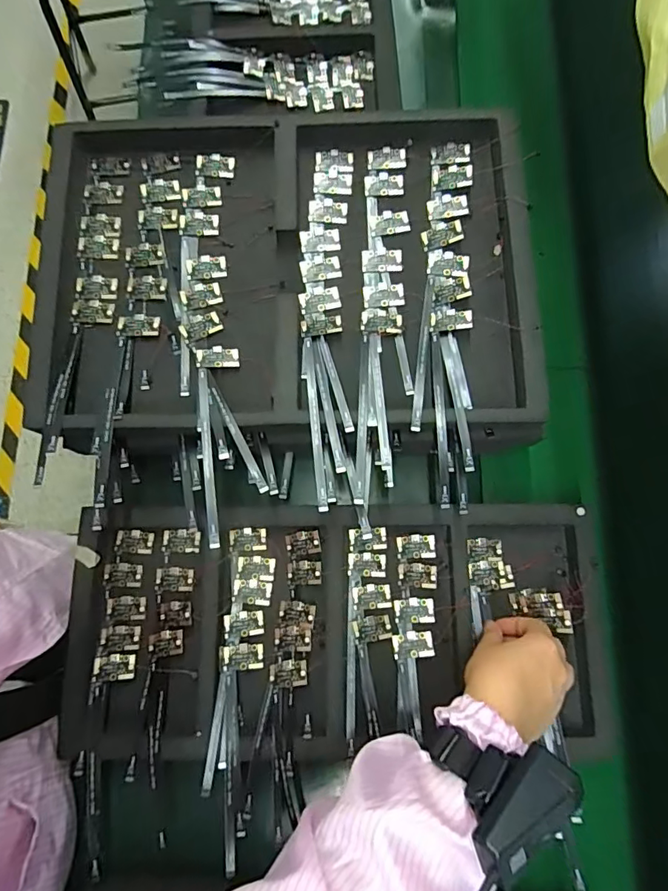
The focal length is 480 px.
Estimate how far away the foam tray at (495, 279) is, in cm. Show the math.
Edge pixels: (478, 111), (480, 452)
Actual size ≈ 30.7 cm
Apparent size = sqrt((480 - 478)^2 + (452 - 111)^2) = 341 px
Distance from the camera = focal length * actual size / apparent size = 480 * 30.7 / 341 = 43.2 cm
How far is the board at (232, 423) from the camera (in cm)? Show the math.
Edge pixels: (198, 364), (266, 493)
Actual size ≈ 12.3 cm
Apparent size = sqrt((266 - 198)^2 + (493 - 364)^2) = 146 px
Distance from the camera = focal length * actual size / apparent size = 480 * 12.3 / 146 = 40.4 cm
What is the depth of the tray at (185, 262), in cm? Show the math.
Edge pixels: (168, 120), (168, 442)
Actual size ≈ 29.1 cm
Apparent size = 442 - 120 = 322 px
Distance from the camera = focal length * actual size / apparent size = 480 * 29.1 / 322 = 43.4 cm
